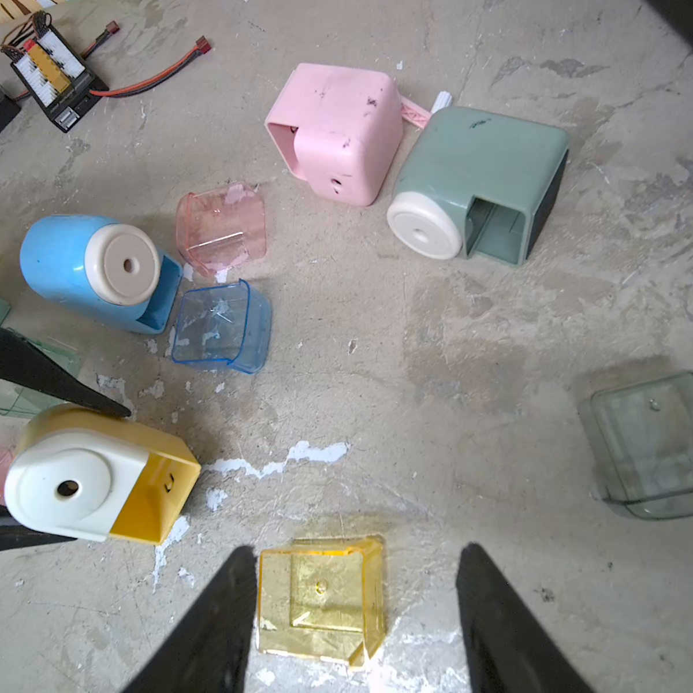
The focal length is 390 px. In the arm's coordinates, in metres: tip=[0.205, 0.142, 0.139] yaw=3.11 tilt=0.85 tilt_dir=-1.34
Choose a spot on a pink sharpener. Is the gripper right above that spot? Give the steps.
Pink sharpener: at (335, 132)
Where the gripper would land: (423, 529)
Offset right in the picture ≈ -0.036 m
Offset up in the picture ≈ 0.213 m
Picture right, in the arm's axes = (cos(yaw), sin(yaw)) = (cos(3.11), sin(3.11)) = (-1.000, 0.032)
Picture up, in the arm's axes = (-sin(yaw), cos(yaw)) = (-0.032, -1.000)
Move = offset right × picture right + offset up × picture up = -0.036 × (-1.000, 0.032) + 0.213 × (-0.032, -1.000) = (0.029, -0.214) m
New position = tip + move = (0.205, 0.142) + (0.029, -0.214) = (0.234, -0.072) m
Distance to move = √(0.029² + (-0.214)²) = 0.216 m
Lined up (within 0.02 m)? 0.216 ≥ 0.02, so no
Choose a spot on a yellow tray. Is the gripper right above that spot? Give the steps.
Yellow tray: at (321, 599)
Where the gripper would land: (423, 529)
Offset right in the picture ≈ -0.059 m
Offset up in the picture ≈ -0.036 m
Picture right, in the arm's axes = (cos(yaw), sin(yaw)) = (cos(3.11), sin(3.11)) = (-1.000, 0.032)
Picture up, in the arm's axes = (-sin(yaw), cos(yaw)) = (-0.032, -1.000)
Move = offset right × picture right + offset up × picture up = -0.059 × (-1.000, 0.032) + (-0.036) × (-0.032, -1.000) = (0.060, 0.034) m
New position = tip + move = (0.205, 0.142) + (0.060, 0.034) = (0.265, 0.176) m
Distance to move = √(0.060² + 0.034²) = 0.069 m
Lined up (within 0.02 m)? 0.069 ≥ 0.02, so no
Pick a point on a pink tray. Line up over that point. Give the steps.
Pink tray: at (220, 231)
Where the gripper would land: (423, 529)
Offset right in the picture ≈ -0.154 m
Offset up in the picture ≈ 0.206 m
Picture right, in the arm's axes = (cos(yaw), sin(yaw)) = (cos(3.11), sin(3.11)) = (-1.000, 0.032)
Picture up, in the arm's axes = (-sin(yaw), cos(yaw)) = (-0.032, -1.000)
Move = offset right × picture right + offset up × picture up = -0.154 × (-1.000, 0.032) + 0.206 × (-0.032, -1.000) = (0.147, -0.211) m
New position = tip + move = (0.205, 0.142) + (0.147, -0.211) = (0.352, -0.069) m
Distance to move = √(0.147² + (-0.211)²) = 0.257 m
Lined up already (within 0.02 m)? 0.257 ≥ 0.02, so no
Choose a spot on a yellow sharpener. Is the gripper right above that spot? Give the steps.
Yellow sharpener: at (59, 474)
Where the gripper would land: (423, 529)
Offset right in the picture ≈ -0.158 m
Offset up in the picture ≈ 0.023 m
Picture right, in the arm's axes = (cos(yaw), sin(yaw)) = (cos(3.11), sin(3.11)) = (-1.000, 0.032)
Picture up, in the arm's axes = (-sin(yaw), cos(yaw)) = (-0.032, -1.000)
Move = offset right × picture right + offset up × picture up = -0.158 × (-1.000, 0.032) + 0.023 × (-0.032, -1.000) = (0.157, -0.028) m
New position = tip + move = (0.205, 0.142) + (0.157, -0.028) = (0.362, 0.114) m
Distance to move = √(0.157² + (-0.028)²) = 0.159 m
Lined up (within 0.02 m)? 0.159 ≥ 0.02, so no
